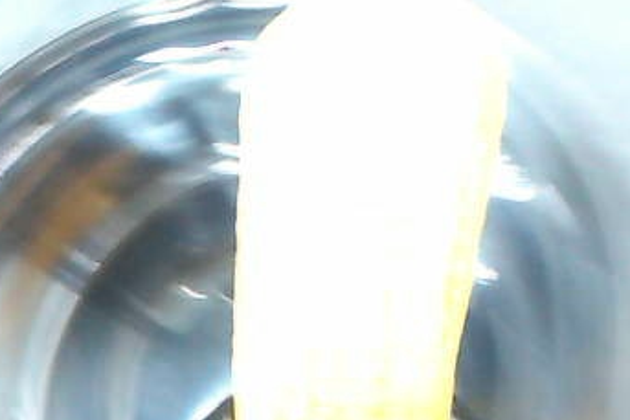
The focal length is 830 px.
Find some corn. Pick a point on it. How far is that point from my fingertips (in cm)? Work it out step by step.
Where the fingertips would meet: at (338, 417), depth ~ 13.4 cm
Corn: at (371, 112), depth ~ 9.9 cm
Forward = object depth - fingertip depth = 9.9 - 13.4 = -3.5 cm
Right of the fingertips ~ 0.4 cm
Down from the fingertips ~ -4.3 cm
Total distance = sqrt(forward**2 + right**2 + down**2) = sqrt((-3.5)**2 + 0.4**2 + (-4.3)**2) = 5.6 cm
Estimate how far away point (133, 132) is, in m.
0.326
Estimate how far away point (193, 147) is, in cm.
32.7
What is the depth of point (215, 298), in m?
0.334
